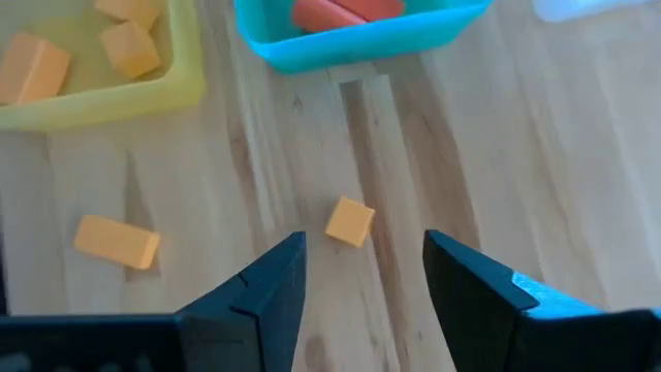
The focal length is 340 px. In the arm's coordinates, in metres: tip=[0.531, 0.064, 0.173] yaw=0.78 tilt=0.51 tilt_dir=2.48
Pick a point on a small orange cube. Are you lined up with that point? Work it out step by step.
Small orange cube: pixel (350, 222)
Where the gripper would land: (363, 238)
Error right in the image: about -0.009 m
Error up in the image: about 0.012 m
Image right, in the arm's axes = (cos(yaw), sin(yaw)) = (cos(0.78), sin(0.78)) = (0.711, 0.703)
Image up, in the arm's axes = (-sin(yaw), cos(yaw)) = (-0.703, 0.711)
Move = error right * image right + error up * image up = -0.009 * (0.711, 0.703) + 0.012 * (-0.703, 0.711) = (-0.015, 0.002) m
Goal = tip + move = (0.531, 0.064) + (-0.015, 0.002) = (0.516, 0.066) m
Length of the move = sqrt((-0.015)^2 + 0.002^2) = 0.015 m
Lined up (within 0.02 m)? 0.015 < 0.02, so yes
